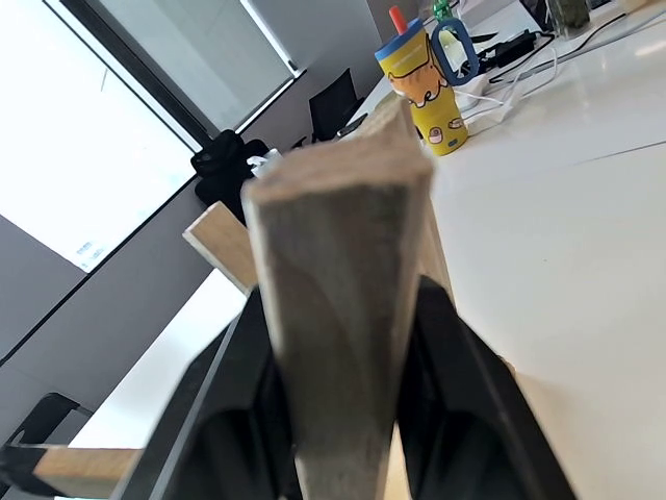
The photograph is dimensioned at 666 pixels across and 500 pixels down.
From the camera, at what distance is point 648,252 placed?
0.825ft

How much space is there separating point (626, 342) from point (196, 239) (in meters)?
0.318

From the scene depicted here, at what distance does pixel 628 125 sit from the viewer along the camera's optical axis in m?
0.358

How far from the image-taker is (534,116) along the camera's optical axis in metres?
0.493

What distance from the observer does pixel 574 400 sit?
21.8 cm

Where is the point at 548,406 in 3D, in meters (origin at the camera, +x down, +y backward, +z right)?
(0.101, -0.224, 0.148)

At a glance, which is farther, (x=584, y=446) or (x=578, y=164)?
(x=578, y=164)

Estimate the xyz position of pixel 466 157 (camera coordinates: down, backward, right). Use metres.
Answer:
(-0.180, -0.534, 0.215)

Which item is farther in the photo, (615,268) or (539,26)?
(539,26)

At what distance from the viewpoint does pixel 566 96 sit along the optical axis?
1.559 ft

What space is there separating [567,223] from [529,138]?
207 millimetres

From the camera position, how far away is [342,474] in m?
0.076

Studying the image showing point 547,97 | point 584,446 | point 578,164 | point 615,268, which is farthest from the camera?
point 547,97

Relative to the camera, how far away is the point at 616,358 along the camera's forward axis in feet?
0.716

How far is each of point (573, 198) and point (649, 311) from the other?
6.12 inches

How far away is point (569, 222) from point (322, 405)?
354 millimetres

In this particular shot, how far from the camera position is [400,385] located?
6.5cm

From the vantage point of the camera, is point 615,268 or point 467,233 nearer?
point 615,268

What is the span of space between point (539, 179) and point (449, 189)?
133 millimetres

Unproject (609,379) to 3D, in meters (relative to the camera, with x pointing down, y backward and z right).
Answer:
(0.078, -0.213, 0.183)

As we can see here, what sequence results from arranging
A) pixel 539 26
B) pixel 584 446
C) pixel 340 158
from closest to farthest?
pixel 340 158 < pixel 584 446 < pixel 539 26

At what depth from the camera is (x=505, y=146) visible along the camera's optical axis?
485mm

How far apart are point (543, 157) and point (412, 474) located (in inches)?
18.40
